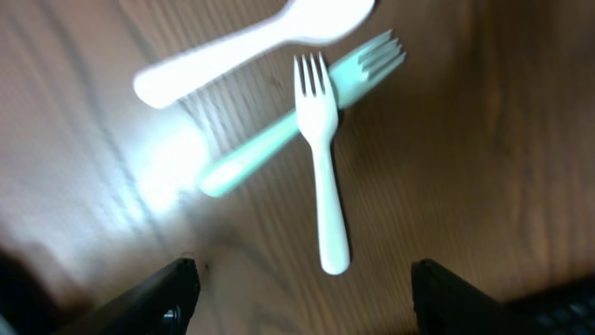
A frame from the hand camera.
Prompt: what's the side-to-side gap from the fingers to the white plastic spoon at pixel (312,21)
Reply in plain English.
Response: Looks like 0.3 inches to the right.

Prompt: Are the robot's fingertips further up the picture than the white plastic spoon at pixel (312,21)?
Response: No.

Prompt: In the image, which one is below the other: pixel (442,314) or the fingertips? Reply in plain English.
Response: In the image, pixel (442,314) is below the fingertips.

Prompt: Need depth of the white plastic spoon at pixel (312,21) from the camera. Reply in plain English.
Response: About 7.3 inches.

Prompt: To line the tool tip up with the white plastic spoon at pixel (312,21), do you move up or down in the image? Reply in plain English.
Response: Up, in its own frame.

